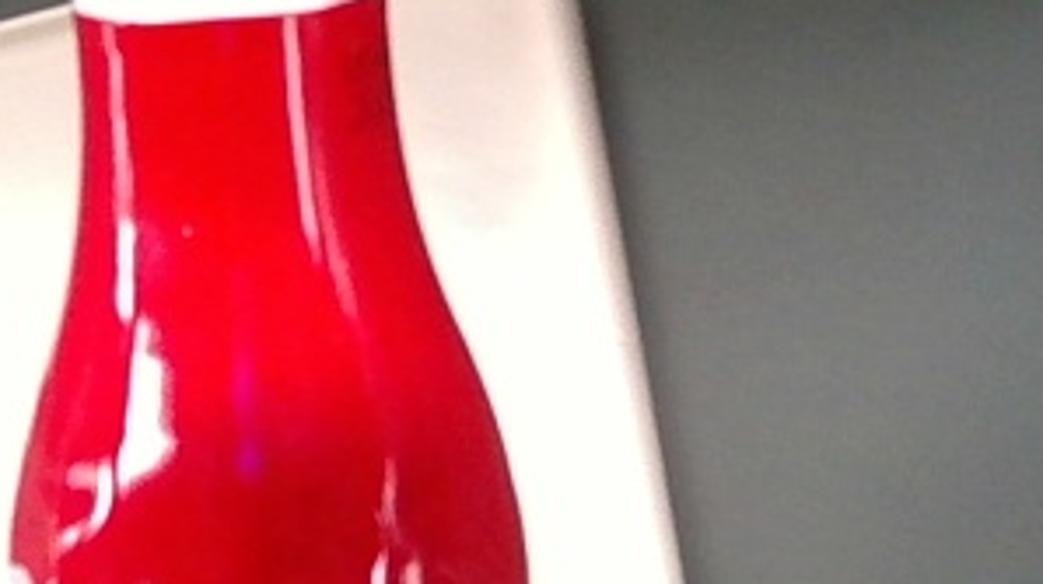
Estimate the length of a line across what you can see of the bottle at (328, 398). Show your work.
True size: about 3.9 cm
Edge pixels: (40, 398), (484, 398)
Size in pixels = 484 - 40 = 444 px
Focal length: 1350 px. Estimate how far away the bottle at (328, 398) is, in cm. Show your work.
Distance from the camera = focal length * true size / size in pixels = 1350 * 3.9 / 444 = 11.9 cm
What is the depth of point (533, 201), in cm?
40.0
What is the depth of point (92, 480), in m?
0.113
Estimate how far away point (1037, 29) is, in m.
0.366
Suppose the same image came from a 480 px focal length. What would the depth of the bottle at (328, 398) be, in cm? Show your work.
Distance from the camera = focal length * true size / size in pixels = 480 * 3.9 / 444 = 4.2 cm
